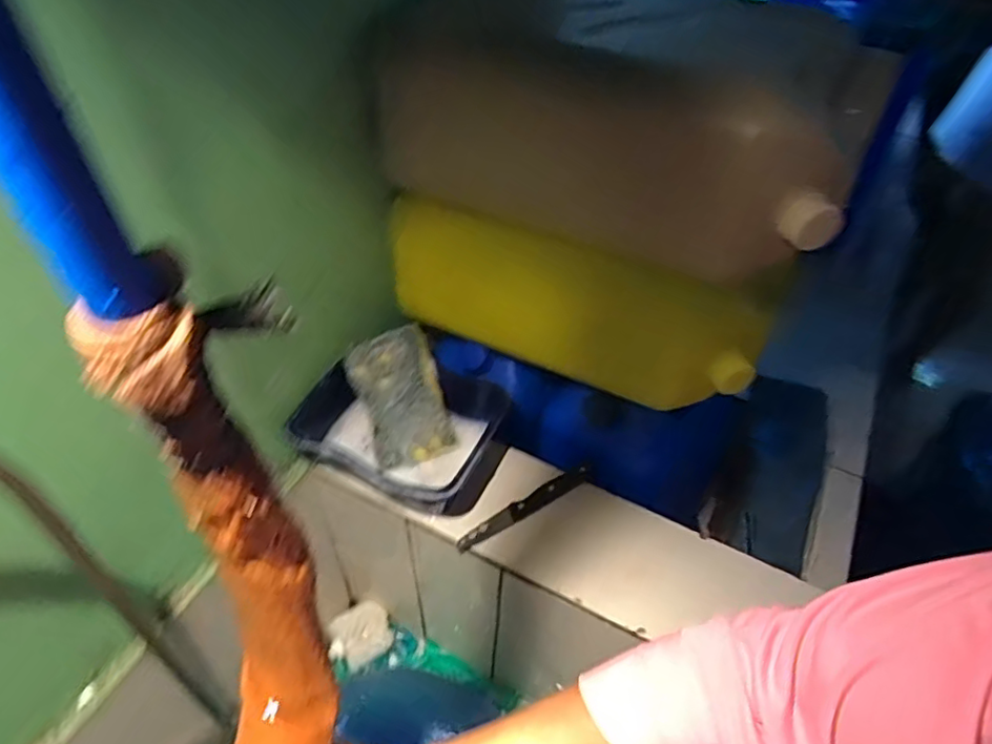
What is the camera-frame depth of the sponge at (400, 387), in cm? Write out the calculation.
Edges: (378, 335), (424, 462)
Actual span across the line of sight ~ 14.9 cm
Span in the image = sqrt((424 - 378)**2 + (462 - 335)**2) = 135 px
Focal length ~ 630 px
Depth = focal length * actual span / span in the image = 630 * 14.9 / 135 = 69.5 cm
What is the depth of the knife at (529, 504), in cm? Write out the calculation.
Edges: (456, 548), (586, 470)
Actual span across the line of sight ~ 16.4 cm
Span in the image = sqrt((586 - 456)**2 + (548 - 470)**2) = 152 px
Depth = focal length * actual span / span in the image = 630 * 16.4 / 152 = 68.0 cm
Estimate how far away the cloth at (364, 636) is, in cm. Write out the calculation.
Edges: (328, 655), (388, 617)
Actual span across the line of sight ~ 10.0 cm
Span in the image = sqrt((388 - 328)**2 + (655 - 617)**2) = 71 px
Depth = focal length * actual span / span in the image = 630 * 10.0 / 71 = 88.7 cm
